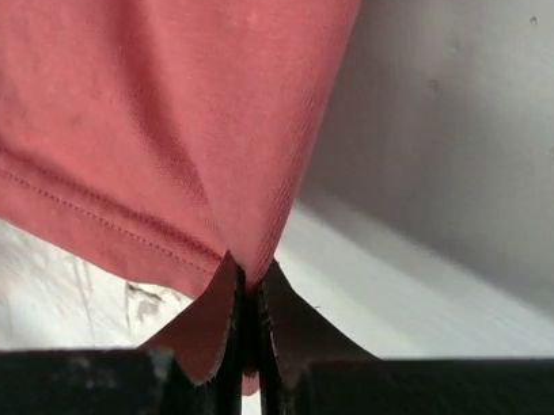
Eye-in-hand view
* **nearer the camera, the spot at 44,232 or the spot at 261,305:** the spot at 261,305
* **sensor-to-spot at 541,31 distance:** 0.116 m
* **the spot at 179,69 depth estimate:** 0.128 m
